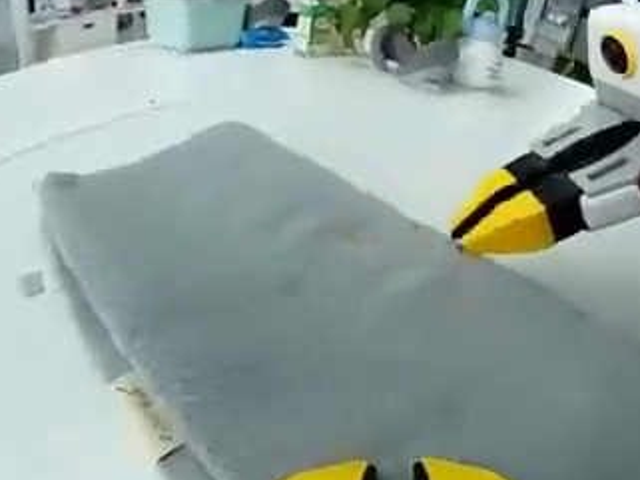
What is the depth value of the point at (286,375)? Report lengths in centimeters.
14.4 cm.
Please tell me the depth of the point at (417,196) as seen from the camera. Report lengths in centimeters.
30.8 cm.
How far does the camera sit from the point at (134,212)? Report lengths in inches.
8.2 in.
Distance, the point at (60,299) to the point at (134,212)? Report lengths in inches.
2.4 in.
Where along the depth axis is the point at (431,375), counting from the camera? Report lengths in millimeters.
148 mm.
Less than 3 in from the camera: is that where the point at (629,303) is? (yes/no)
No.
